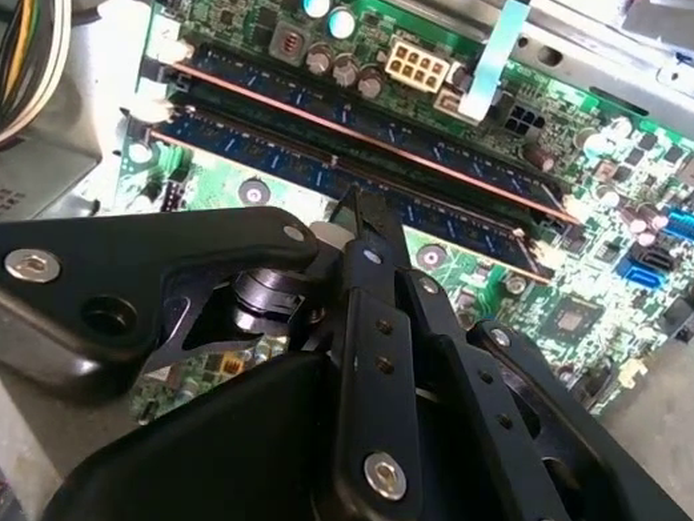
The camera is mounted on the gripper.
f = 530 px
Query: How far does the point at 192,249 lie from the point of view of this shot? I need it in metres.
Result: 0.089 metres
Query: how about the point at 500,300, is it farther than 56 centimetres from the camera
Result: No
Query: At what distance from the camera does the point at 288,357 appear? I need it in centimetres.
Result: 8.6 centimetres
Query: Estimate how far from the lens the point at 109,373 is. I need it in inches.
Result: 2.6 inches
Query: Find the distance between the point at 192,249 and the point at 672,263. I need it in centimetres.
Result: 19.7 centimetres
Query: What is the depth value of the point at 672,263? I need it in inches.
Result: 8.2 inches
